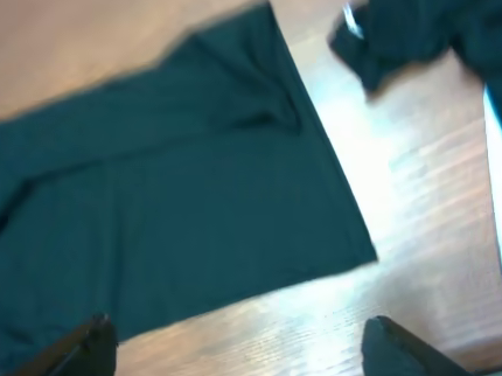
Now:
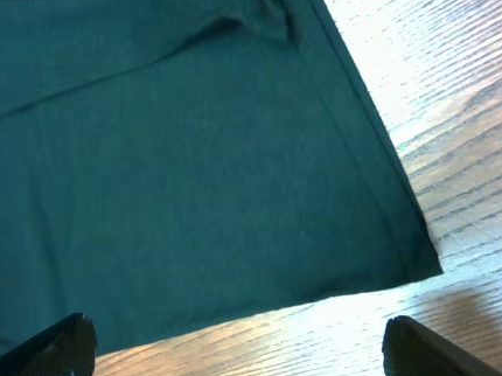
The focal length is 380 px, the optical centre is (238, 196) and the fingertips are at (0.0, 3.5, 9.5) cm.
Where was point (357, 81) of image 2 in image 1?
[333, 155]
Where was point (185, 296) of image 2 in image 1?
[210, 283]
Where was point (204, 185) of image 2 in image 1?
[236, 208]
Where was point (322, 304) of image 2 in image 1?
[304, 287]
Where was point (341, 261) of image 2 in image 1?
[317, 258]
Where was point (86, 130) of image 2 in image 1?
[165, 171]
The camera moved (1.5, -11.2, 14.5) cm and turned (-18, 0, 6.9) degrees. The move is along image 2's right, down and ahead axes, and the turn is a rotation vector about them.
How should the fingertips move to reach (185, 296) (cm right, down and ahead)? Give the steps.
Match in image 1: (210, 283)
Lens distortion: small
With the camera's turn undone = (210, 283) rotated by (18, 0, -6.9) degrees = (214, 165)
Parallax in y = 165 - 296 = -131 px
Pixels from centre = 165 - 196 = -31 px
Depth = (focal length * move down - pixels from centre * move ahead) / parallax = (380 * (-11.2) - (-31) * 14.5) / (-131) = (-4256 - (-449.5)) / (-131) = -3806.5 / (-131) = 29.1 cm
Right of the camera = (x - centre x) * depth / focal length = (185 - 238) * 29.1 / 380 = -4.1 cm
Down from the camera = (y - centre y) * depth / focal length = (296 - 196) * 29.1 / 380 = 7.7 cm
Offset = (right, down, depth) - fingertips = (-4.1, 7.7, 29.1) - (0.0, 3.5, 9.5) = (-4.1, 4.2, 19.6) cm
Would closing now pinch that exact spot? no
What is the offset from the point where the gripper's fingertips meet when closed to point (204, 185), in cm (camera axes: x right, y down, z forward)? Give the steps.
Match in image 1: (236, 208)
Lens distortion: small
With the camera's turn undone = (236, 208) rotated by (18, 0, -6.9) degrees = (230, 86)
Parallax in y = 86 - 185 = -99 px
Pixels from centre = 86 - 196 = -110 px
Depth = (focal length * move down - pixels from centre * move ahead) / parallax = (380 * (-11.2) - (-110) * 14.5) / (-99) = (-4256 - (-1595)) / (-99) = -2661 / (-99) = 26.9 cm
Right of the camera = (x - centre x) * depth / focal length = (204 - 238) * 26.9 / 380 = -2.4 cm
Down from the camera = (y - centre y) * depth / focal length = (185 - 196) * 26.9 / 380 = -0.8 cm
Offset = (right, down, depth) - fingertips = (-2.4, -0.8, 26.9) - (0.0, 3.5, 9.5) = (-2.4, -4.3, 17.4) cm
Would closing now pinch that exact spot? no
